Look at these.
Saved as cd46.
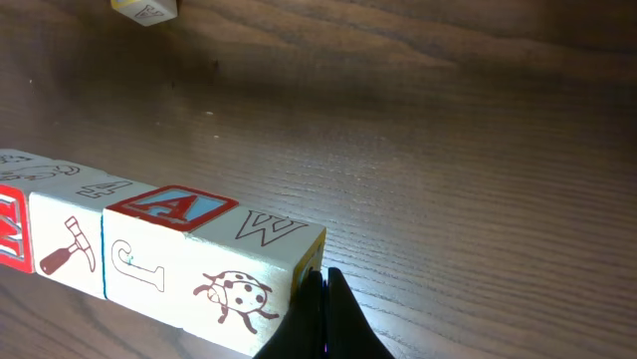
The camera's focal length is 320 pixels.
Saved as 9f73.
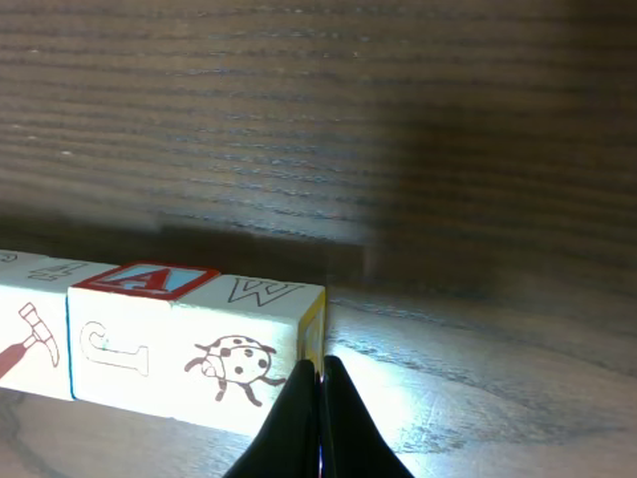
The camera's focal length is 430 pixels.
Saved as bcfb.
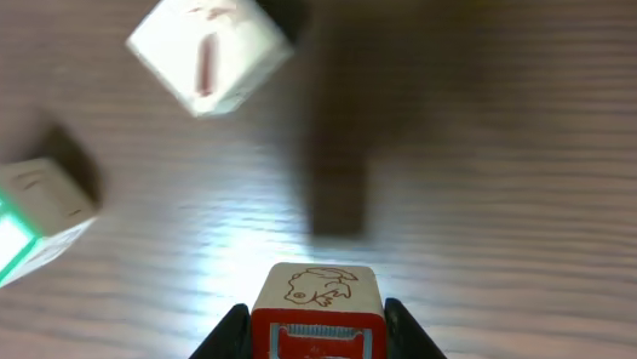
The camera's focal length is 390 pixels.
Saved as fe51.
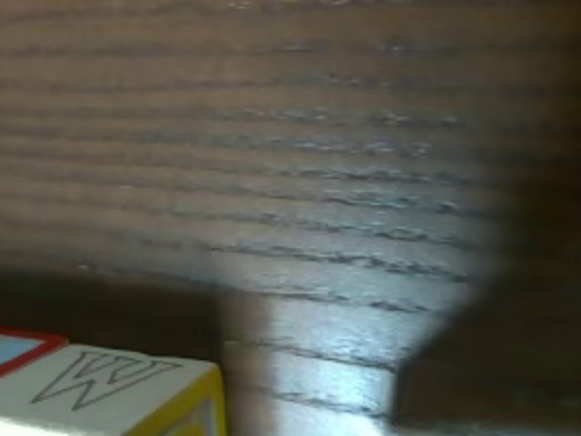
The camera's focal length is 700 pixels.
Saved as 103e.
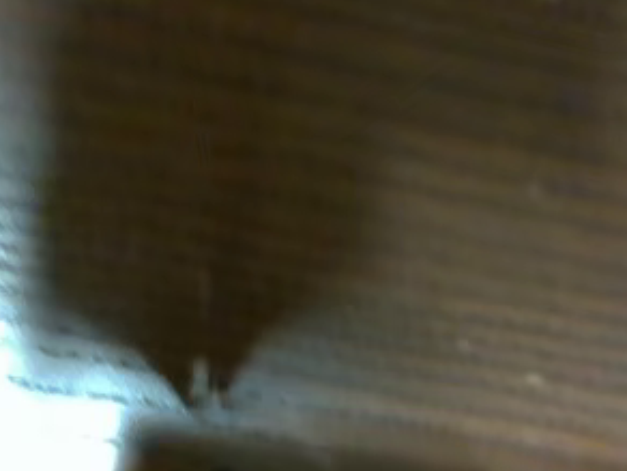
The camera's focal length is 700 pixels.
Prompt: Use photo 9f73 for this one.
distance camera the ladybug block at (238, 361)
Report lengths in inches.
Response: 3.8 inches

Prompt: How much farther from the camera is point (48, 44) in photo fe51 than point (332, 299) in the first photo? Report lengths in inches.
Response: 1.9 inches

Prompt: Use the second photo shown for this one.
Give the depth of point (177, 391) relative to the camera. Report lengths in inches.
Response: 4.0 inches

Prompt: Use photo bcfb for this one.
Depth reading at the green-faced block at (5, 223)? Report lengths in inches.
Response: 4.7 inches

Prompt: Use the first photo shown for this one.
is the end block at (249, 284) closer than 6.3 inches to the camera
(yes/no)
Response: yes

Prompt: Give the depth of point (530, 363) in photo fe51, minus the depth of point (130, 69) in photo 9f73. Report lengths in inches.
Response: -1.0 inches

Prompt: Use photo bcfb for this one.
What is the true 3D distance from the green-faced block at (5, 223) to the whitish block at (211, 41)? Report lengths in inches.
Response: 3.4 inches

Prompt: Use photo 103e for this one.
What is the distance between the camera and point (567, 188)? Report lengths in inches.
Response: 4.3 inches

